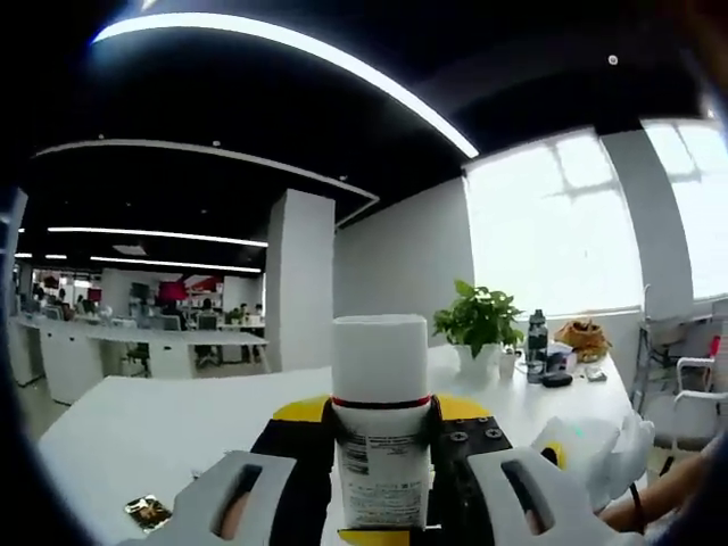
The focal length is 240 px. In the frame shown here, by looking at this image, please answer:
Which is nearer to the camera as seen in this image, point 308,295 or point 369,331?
point 369,331

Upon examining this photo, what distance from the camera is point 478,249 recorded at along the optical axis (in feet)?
7.603

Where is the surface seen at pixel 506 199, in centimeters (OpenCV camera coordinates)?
(135.2, -89.4, 209.9)

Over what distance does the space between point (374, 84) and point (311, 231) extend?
197.2 cm

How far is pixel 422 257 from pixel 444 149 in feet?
4.366

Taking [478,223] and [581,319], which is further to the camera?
[478,223]

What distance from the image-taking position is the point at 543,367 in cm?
62.3

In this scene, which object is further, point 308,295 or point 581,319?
point 308,295

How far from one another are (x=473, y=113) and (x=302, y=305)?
279.7 cm

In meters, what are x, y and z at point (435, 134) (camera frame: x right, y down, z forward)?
(0.632, -1.601, 2.124)

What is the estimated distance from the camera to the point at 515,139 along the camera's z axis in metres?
1.954

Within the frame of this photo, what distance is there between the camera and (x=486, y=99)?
1560mm

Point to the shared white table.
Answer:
[137,438]

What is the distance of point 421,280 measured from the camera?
2.834 m

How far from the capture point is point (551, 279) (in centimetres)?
174.9

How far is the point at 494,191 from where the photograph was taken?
2.202 metres

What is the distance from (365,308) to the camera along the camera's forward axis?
11.560ft

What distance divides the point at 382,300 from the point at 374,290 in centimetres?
22.5
